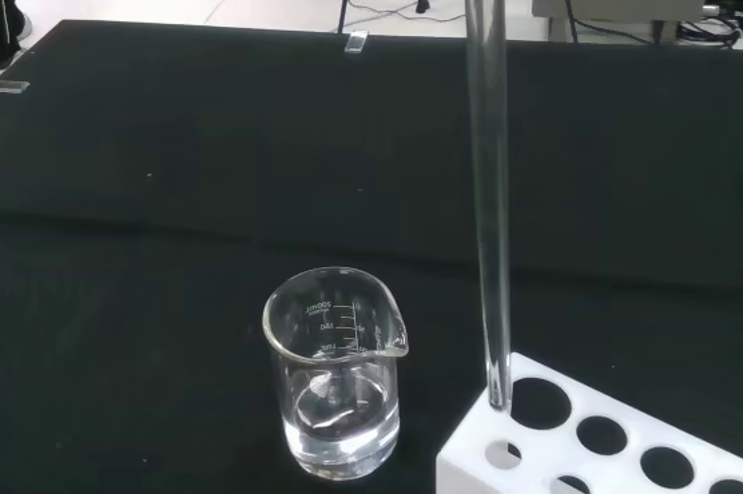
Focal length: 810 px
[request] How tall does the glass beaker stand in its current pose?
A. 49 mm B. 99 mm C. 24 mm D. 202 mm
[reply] B
